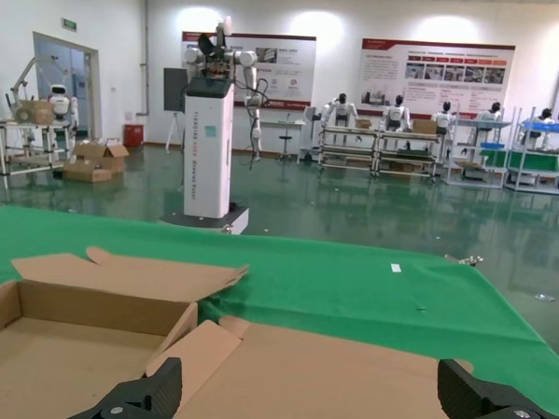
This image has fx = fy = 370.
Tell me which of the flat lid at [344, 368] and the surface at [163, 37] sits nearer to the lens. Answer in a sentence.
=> Between the flat lid at [344, 368] and the surface at [163, 37], the lens is nearest to the flat lid at [344, 368].
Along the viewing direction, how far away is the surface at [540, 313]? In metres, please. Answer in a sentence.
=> The surface at [540, 313] lies at roughly 2.24 m from the camera.
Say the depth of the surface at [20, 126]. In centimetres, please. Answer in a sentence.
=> The surface at [20, 126] sits 446 cm from the camera.
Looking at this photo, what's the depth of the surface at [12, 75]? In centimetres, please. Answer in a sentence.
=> Looking through the camera, the surface at [12, 75] is about 491 cm away.
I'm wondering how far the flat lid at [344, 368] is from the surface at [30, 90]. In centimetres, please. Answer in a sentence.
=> The surface at [30, 90] and the flat lid at [344, 368] are 626 cm apart.
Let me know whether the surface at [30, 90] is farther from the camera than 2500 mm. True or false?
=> true
